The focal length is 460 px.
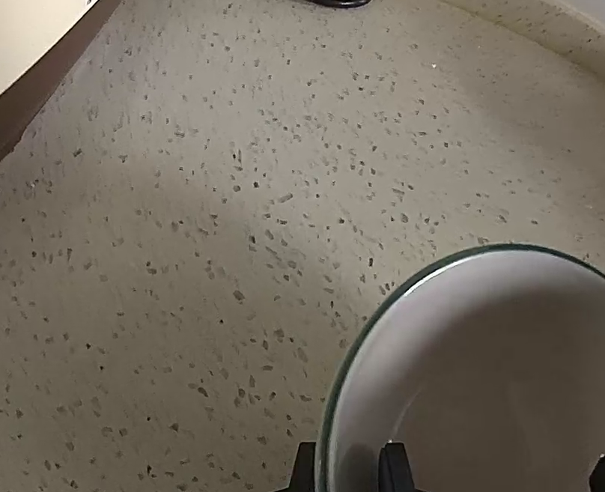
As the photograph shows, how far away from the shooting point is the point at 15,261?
151mm

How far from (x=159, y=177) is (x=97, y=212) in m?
0.028

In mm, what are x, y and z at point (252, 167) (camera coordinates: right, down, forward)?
(-21, -33, 188)

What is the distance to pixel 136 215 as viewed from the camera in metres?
0.168

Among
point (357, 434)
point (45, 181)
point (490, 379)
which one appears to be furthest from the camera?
point (45, 181)

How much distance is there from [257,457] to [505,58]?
0.292 meters

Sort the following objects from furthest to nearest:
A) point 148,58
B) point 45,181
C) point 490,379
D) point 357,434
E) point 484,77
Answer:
point 484,77, point 148,58, point 45,181, point 490,379, point 357,434

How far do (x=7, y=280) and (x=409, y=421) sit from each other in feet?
0.489

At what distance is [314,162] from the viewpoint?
0.639 feet

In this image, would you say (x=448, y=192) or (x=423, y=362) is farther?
(x=448, y=192)

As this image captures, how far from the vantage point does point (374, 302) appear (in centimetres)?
16.5

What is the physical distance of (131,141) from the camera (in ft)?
0.609

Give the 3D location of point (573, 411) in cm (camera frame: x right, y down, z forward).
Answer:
(8.2, 4.8, 11.5)

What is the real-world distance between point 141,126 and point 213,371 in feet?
0.374

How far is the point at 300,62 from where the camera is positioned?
9.06 inches

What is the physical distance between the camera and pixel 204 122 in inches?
7.75

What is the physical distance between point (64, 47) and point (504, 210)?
0.685 feet

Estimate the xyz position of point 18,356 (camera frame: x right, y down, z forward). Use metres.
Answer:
(-0.099, 0.032, 0.133)

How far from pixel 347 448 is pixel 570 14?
0.354 metres

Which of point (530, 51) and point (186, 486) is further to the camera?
point (530, 51)

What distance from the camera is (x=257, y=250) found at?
0.168 metres

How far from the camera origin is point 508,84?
262 millimetres

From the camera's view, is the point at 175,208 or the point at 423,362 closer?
the point at 423,362
